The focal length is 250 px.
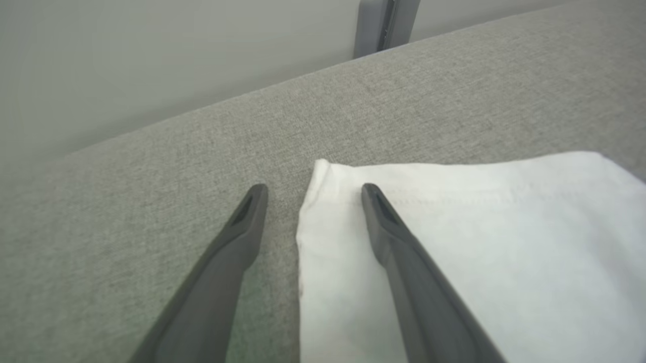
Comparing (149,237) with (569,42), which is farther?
(569,42)

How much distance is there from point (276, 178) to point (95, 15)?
35.7 cm

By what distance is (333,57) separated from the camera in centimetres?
42.9

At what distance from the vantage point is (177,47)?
13.29 inches

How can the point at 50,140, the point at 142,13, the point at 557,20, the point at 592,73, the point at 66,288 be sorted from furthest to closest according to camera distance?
the point at 50,140 > the point at 142,13 > the point at 557,20 > the point at 592,73 > the point at 66,288

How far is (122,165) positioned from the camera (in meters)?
0.114

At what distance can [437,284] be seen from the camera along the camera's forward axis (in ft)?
0.214

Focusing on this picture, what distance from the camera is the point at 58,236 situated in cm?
9.7

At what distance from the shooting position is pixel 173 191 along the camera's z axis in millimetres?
103

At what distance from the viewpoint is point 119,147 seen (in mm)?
121

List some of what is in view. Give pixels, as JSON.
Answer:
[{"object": "white sleeve", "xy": [454, 227]}]

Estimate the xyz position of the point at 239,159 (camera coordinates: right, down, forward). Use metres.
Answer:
(-0.037, -0.007, 0.110)

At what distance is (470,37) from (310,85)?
107 mm

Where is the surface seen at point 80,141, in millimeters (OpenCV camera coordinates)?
(-425, -62, 416)

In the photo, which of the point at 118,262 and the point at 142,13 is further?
the point at 142,13

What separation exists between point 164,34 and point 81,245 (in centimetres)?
33.1

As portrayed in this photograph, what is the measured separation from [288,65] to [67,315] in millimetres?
414

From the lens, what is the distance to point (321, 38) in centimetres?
39.1
